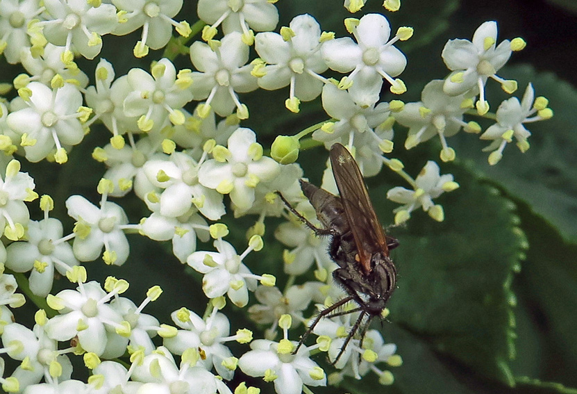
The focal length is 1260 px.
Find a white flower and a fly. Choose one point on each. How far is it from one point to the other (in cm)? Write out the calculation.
White flower: at (366, 58), depth ≈ 8.1 cm
Fly: at (351, 243), depth ≈ 8.6 cm
Difference across the image ≈ 1.2 cm
Depth difference = 8.6 - 8.1 = 0.5 cm
Straight-line distance = √(difference across the image² + depth difference²) = √(1.2² + 0.5²) = 1.3 cm
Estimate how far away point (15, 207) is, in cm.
7.9
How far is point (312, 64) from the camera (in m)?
0.082
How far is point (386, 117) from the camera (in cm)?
8.3
